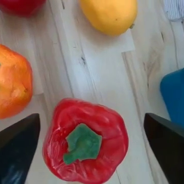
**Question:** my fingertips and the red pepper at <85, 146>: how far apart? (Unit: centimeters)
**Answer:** about 2.9 cm

